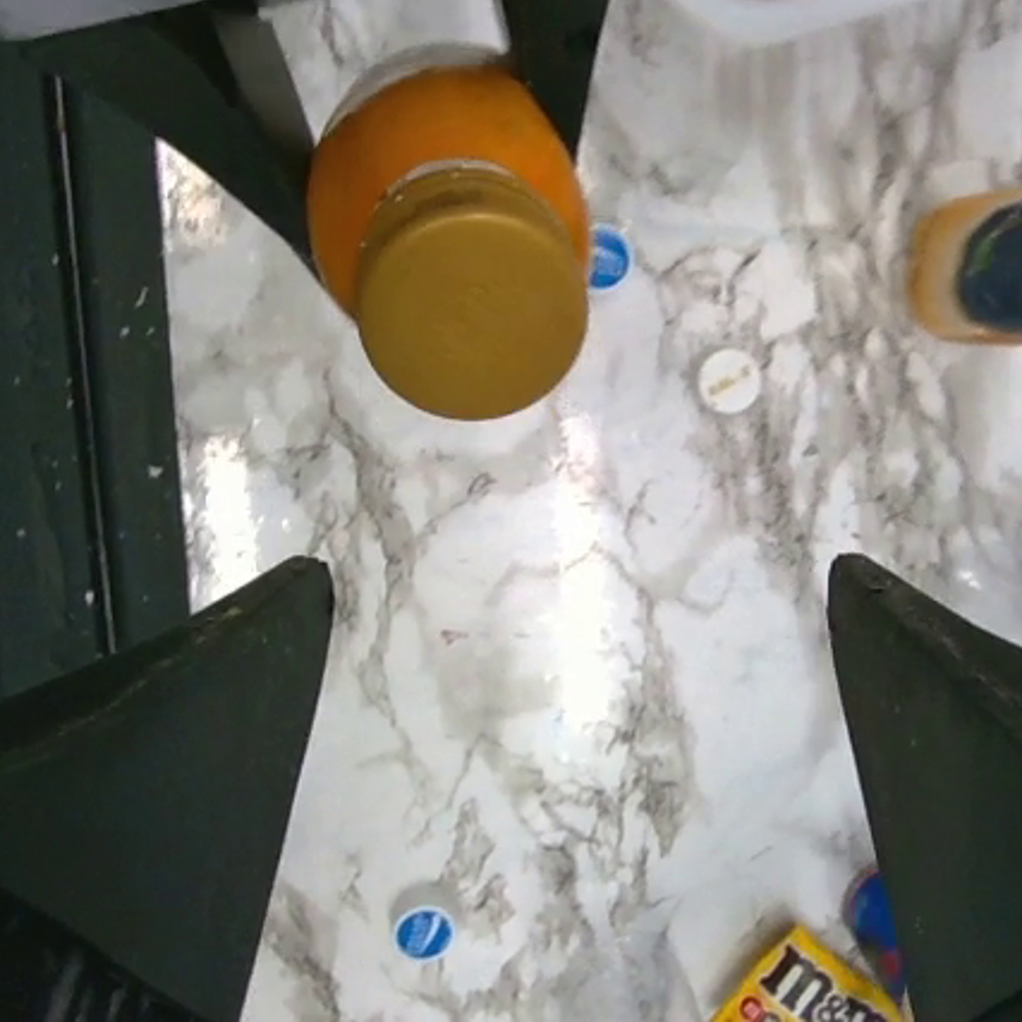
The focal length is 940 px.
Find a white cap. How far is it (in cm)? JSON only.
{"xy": [728, 376], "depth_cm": 40.8}
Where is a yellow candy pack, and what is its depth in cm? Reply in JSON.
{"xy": [812, 982], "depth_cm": 46.0}
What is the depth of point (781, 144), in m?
0.408
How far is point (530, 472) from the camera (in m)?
0.412
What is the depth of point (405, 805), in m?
0.426
